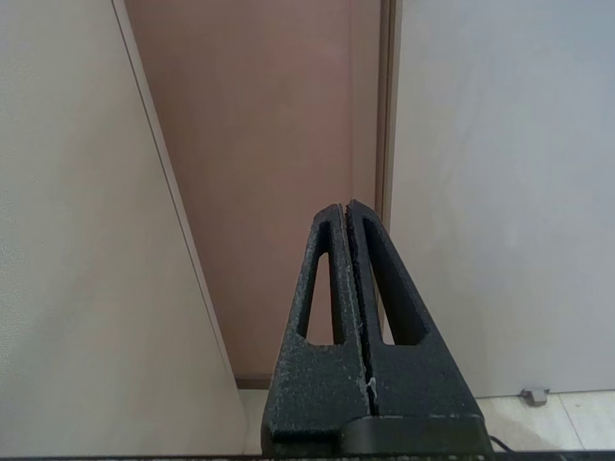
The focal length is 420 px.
> Tell me the distance from the viewpoint to the doorstop at (533,396).
about 81.2 cm
> does the camera sit more than 90 cm from the spot at (190,32)
no
> Depth to the spot at (13,385), please.
about 25.4 cm
> From the spot at (428,167), how far is the doorstop at (533,396)?
about 56.5 cm
